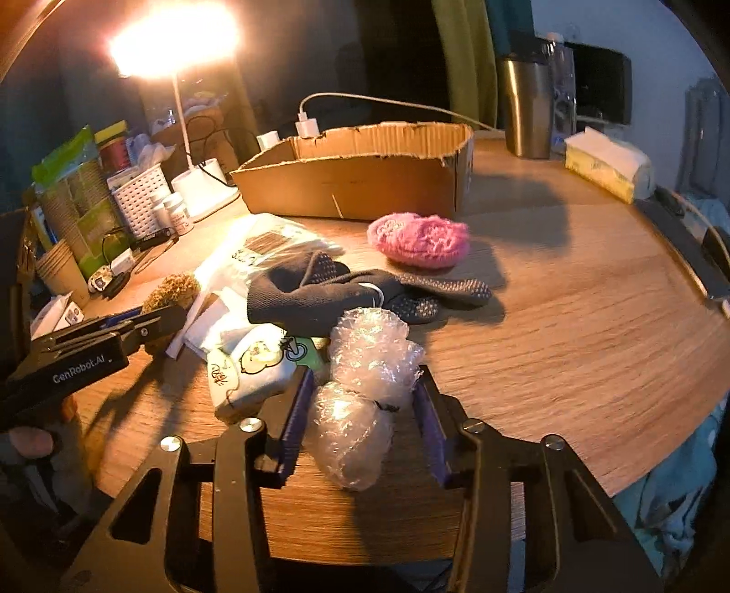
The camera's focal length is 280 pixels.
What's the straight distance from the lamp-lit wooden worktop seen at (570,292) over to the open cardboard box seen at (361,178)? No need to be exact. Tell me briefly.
It comes to 19 cm.

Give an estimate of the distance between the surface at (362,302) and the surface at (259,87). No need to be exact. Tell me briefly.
~68 cm

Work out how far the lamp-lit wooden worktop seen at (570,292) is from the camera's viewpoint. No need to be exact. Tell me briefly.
15 cm from the camera.

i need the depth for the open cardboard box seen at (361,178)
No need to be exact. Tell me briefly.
About 22 cm.

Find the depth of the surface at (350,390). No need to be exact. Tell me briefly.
The surface at (350,390) sits about 10 cm away.

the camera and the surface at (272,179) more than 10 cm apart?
yes

